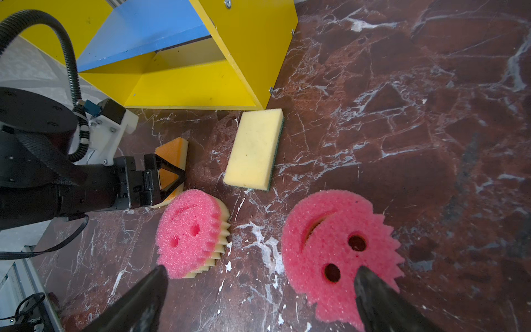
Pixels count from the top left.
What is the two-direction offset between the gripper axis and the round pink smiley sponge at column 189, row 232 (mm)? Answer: 87 mm to the left; 92 mm down
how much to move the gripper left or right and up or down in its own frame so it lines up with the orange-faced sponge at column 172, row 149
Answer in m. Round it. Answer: 0.16 m to the left; 0.04 m down
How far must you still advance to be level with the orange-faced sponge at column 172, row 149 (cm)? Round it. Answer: 27 cm
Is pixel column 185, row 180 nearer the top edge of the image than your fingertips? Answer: yes
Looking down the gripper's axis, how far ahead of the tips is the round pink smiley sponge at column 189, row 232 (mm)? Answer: 121 mm
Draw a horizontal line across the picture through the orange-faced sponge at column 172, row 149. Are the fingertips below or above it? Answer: below
